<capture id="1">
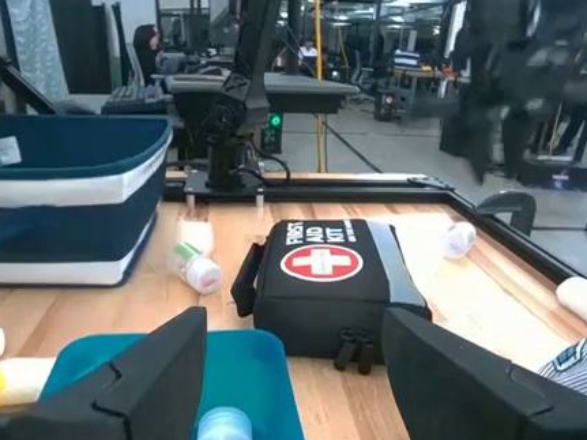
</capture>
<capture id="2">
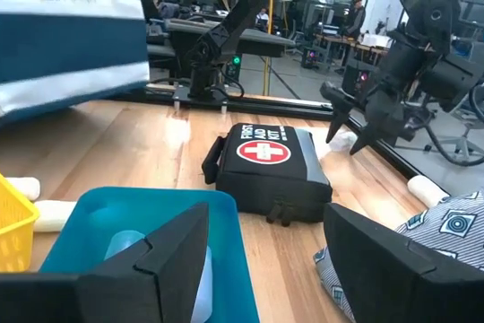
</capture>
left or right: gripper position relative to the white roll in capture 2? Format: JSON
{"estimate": "right"}
